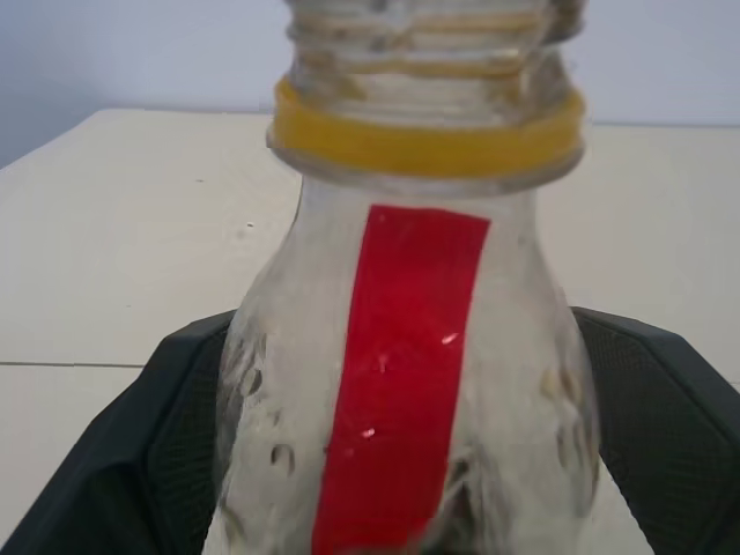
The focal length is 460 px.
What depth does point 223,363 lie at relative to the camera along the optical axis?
0.262 ft

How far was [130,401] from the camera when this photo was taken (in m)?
0.064

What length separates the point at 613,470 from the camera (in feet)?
0.250

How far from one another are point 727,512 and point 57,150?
522mm

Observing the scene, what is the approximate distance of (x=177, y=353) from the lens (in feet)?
0.236

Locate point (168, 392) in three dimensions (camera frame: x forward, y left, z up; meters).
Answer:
(0.065, 0.029, -0.016)

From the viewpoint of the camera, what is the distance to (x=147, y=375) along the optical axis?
0.223 feet

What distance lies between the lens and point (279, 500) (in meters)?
0.076

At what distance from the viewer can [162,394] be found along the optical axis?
0.064 m

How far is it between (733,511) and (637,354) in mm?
24

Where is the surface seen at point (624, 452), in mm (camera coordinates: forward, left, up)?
(74, -42, -28)

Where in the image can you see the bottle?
(416, 348)

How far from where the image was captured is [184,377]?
0.067 m
